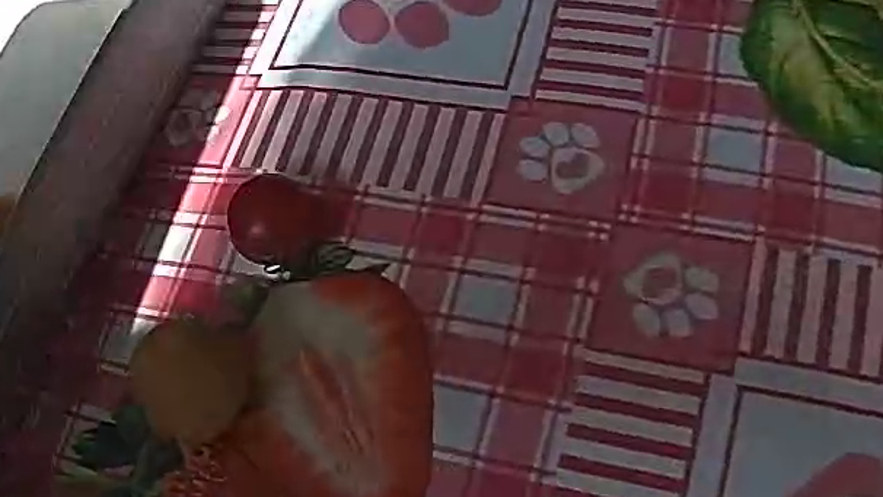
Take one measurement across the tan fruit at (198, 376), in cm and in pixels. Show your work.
True size ≈ 2.5 cm
Edge pixels: (159, 324), (233, 423)
Apparent size = √((233 - 159)² + (423 - 324)²) = 124 px
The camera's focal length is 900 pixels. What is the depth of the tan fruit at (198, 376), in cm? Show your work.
Distance from the camera = focal length × true size / apparent size = 900 × 2.5 / 124 = 18.1 cm
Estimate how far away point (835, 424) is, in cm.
15.3
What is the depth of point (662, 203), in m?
0.181
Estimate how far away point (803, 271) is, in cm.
16.6
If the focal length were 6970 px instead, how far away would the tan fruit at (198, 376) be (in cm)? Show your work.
Distance from the camera = focal length × true size / apparent size = 6970 × 2.5 / 124 = 140.5 cm
